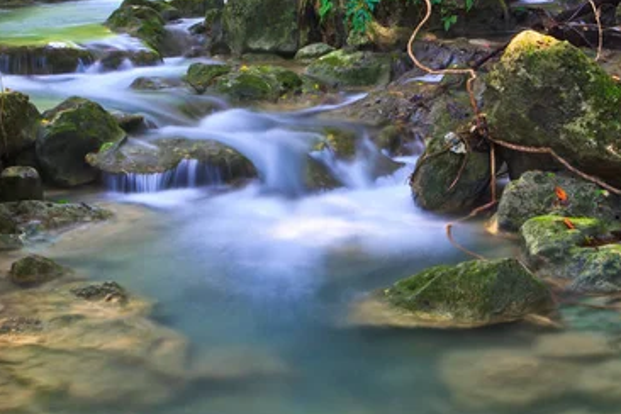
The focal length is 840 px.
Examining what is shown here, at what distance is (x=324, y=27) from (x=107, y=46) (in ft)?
9.91

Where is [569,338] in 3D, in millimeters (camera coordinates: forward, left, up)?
(4266, -1313, -666)

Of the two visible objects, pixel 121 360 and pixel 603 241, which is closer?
pixel 121 360

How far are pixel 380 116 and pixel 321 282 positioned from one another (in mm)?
3377

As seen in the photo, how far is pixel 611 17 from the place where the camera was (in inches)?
387

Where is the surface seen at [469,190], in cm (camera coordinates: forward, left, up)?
(635, -121, 12)

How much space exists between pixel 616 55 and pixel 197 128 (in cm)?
453

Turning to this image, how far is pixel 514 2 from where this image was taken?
11.9 metres

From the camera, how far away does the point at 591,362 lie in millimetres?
4061

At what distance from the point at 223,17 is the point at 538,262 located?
305 inches

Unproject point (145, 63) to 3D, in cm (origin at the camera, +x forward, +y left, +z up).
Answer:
(1114, 220, 191)

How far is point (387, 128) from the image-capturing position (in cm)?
808

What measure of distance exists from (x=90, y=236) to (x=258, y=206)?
145 centimetres

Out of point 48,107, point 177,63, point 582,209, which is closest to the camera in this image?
point 582,209

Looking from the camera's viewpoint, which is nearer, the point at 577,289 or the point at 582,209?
the point at 577,289

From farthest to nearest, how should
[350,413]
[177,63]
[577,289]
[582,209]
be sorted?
[177,63]
[582,209]
[577,289]
[350,413]

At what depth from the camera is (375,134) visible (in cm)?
799

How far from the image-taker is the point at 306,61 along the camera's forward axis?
10660mm

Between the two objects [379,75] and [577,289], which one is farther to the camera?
[379,75]

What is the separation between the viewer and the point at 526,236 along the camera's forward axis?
5.24 meters

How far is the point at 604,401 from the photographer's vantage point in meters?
3.76

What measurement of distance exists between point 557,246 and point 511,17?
6.65m

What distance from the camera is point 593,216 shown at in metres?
5.55
